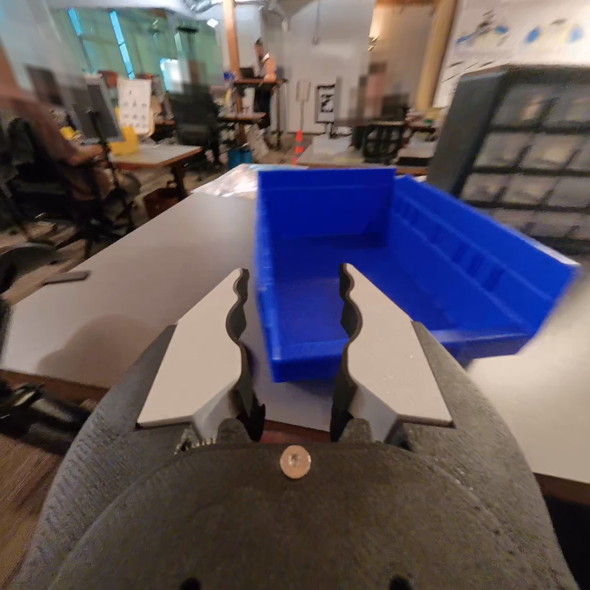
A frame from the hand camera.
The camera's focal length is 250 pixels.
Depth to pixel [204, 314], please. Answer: Approx. 97 mm.
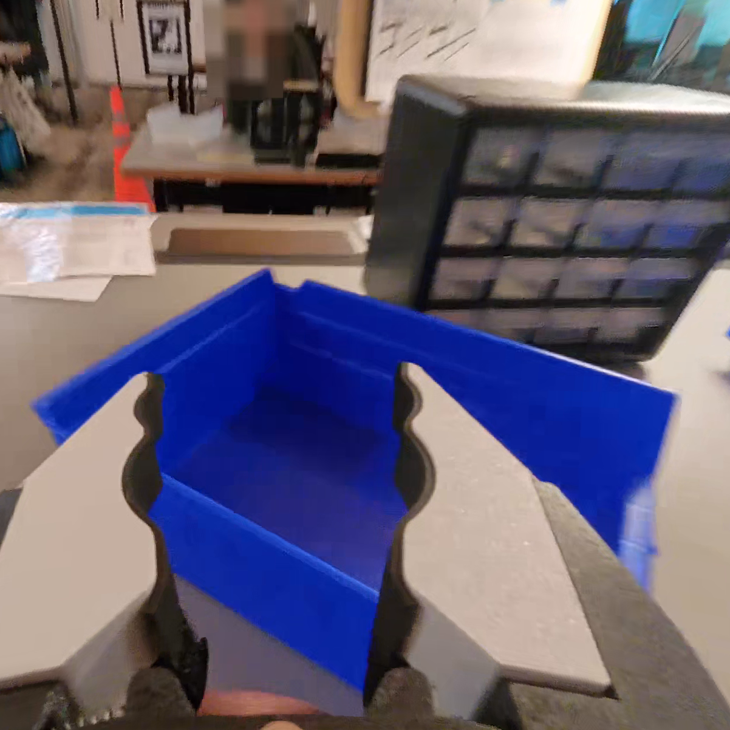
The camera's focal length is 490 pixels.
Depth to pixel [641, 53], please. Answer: Approx. 4359 mm.
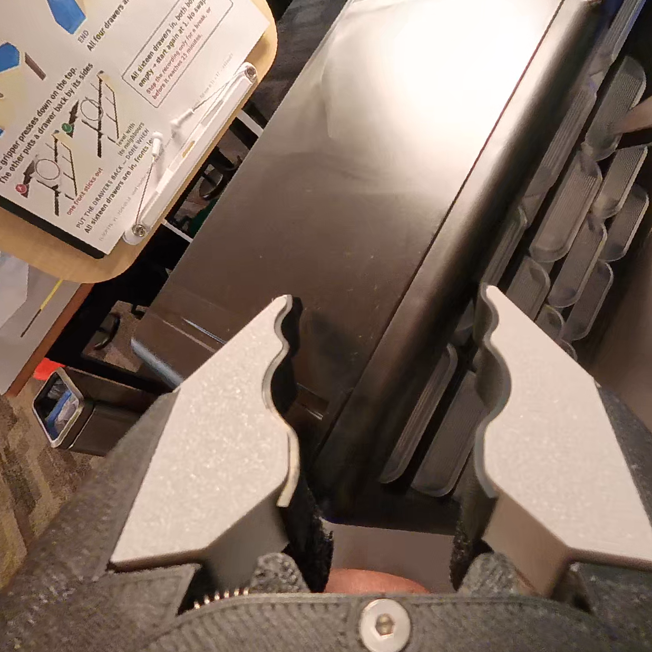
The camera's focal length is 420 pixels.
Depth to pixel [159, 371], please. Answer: Approx. 212 mm.
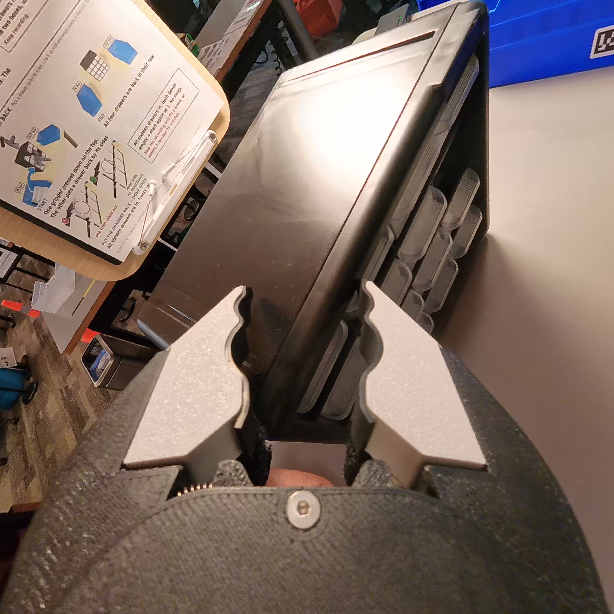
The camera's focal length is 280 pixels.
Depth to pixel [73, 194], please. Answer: Approx. 362 mm.
